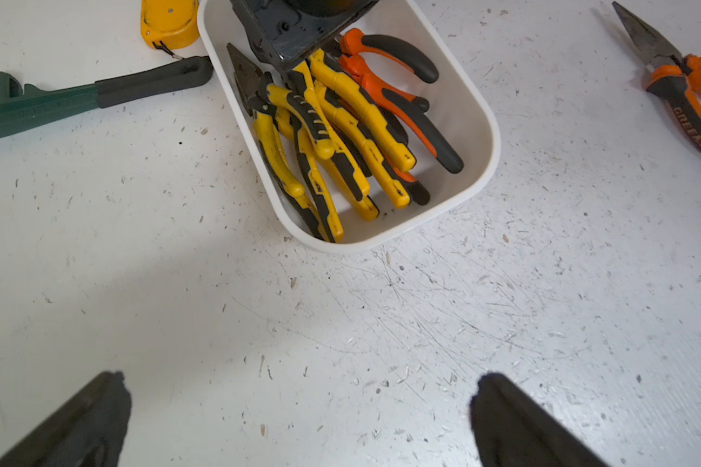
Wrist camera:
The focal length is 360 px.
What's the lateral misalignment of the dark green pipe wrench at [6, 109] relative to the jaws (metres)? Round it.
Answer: left: 0.27 m
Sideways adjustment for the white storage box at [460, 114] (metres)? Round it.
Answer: right: 0.12 m
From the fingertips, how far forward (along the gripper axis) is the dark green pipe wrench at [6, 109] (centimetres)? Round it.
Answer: about 26 cm
